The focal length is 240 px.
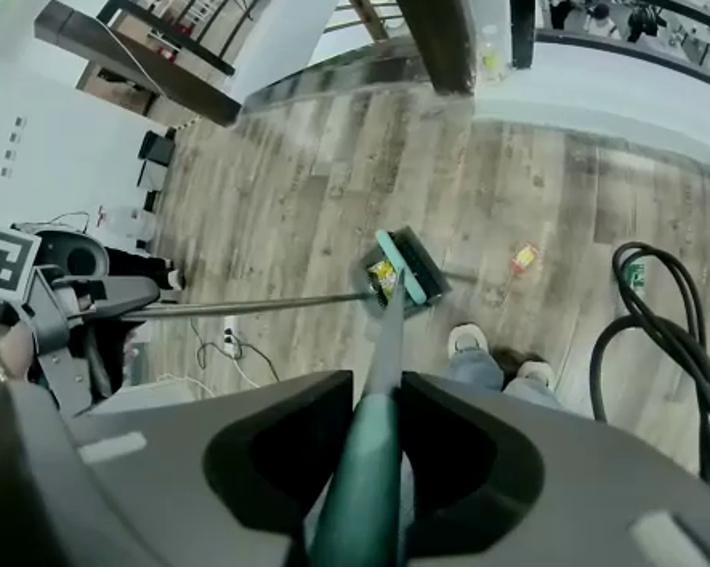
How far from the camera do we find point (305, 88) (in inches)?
40.63

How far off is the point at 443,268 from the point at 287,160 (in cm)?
87.1

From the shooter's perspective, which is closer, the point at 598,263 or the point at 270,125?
the point at 598,263

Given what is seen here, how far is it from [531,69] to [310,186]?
91.5 centimetres

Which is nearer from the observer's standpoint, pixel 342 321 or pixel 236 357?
pixel 342 321

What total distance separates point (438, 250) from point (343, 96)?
81.7cm

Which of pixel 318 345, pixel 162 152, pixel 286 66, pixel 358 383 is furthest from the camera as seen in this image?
pixel 162 152

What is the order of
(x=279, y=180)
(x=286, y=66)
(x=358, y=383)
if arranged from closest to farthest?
(x=358, y=383) < (x=279, y=180) < (x=286, y=66)

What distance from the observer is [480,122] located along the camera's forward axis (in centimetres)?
63.0

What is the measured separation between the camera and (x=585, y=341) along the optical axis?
0.50 metres

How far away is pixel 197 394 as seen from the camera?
4.894 ft

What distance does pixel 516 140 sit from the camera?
57.6 centimetres

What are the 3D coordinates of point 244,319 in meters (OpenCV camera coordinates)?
(-0.554, 0.186, 1.183)

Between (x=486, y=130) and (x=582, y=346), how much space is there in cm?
72.0

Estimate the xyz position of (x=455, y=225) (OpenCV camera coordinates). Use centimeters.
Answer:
(30.7, -17.6, 68.5)

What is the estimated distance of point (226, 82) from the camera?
128.6 centimetres

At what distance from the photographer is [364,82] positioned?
851 mm

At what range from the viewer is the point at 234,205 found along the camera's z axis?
4.135 ft

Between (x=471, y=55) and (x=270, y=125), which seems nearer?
(x=471, y=55)

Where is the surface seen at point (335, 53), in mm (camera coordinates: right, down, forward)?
(-246, -2260, 1807)

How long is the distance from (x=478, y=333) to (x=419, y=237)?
34.5 centimetres

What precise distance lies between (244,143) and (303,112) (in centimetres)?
47.6

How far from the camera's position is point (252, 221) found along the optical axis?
1168 mm
